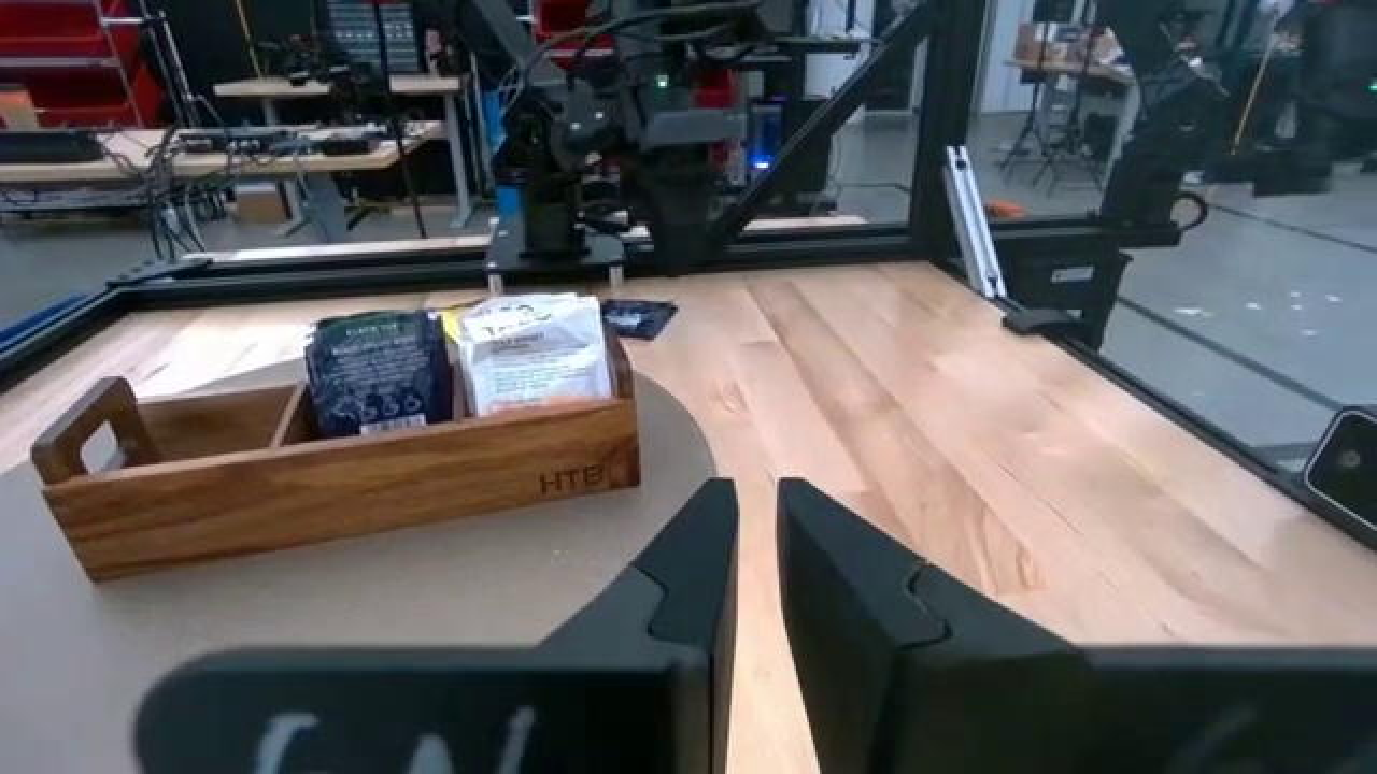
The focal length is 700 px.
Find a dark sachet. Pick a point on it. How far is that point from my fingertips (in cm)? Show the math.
Where the fingertips would meet: at (758, 515), depth ≈ 11.0 cm
Dark sachet: at (381, 370), depth ≈ 34.4 cm
Forward = object depth − fingertip depth = 34.4 − 11.0 = 23.4 cm
Right of the fingertips ≈ -16.5 cm
Down from the fingertips ≈ -3.0 cm
Straight-line distance = √(forward² + right² + down²) = √(23.4² + (-16.5)² + (-3.0)²) = 28.8 cm
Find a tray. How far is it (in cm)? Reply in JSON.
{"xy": [130, 495], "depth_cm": 28.1}
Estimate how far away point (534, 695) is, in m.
0.035
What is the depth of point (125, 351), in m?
0.507
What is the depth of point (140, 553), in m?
0.293
